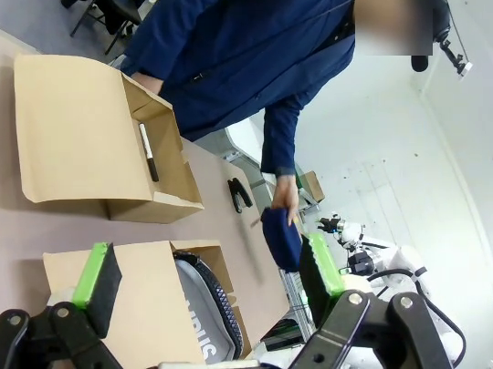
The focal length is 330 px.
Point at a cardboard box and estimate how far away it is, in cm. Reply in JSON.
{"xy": [81, 109], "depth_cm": 44.5}
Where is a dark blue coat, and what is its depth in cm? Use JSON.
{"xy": [232, 35], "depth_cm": 77.1}
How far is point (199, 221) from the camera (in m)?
0.779
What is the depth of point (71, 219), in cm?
43.4
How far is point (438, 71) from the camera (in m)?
2.554
